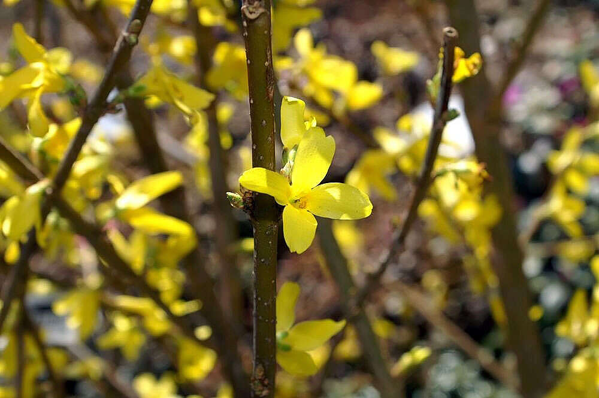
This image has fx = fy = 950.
Operator: How long would a straight line from the brown branch near (427, 161) to the sunlit petal near (338, 201) be?
Robot: 6.5cm
Operator: How distant is the yellow forsythia flower near (308, 190) from the forsythia flower petal near (312, 160)?
Robot: 0.8cm
Operator: Tell me how far into the scene the forsythia flower petal near (312, 160) sits, measured from the camera.
Robot: 23.8cm
Operator: What is the true 3D distance from the spot at (261, 136) to the spot at (336, 207)?
Robot: 2.8cm
